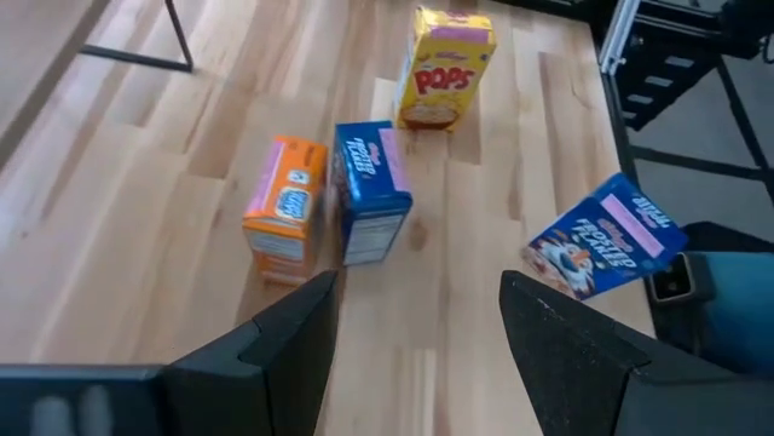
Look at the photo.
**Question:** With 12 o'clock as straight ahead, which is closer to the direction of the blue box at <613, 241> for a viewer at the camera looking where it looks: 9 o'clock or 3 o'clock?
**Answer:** 3 o'clock

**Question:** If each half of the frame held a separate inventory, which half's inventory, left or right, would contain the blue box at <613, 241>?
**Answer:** right

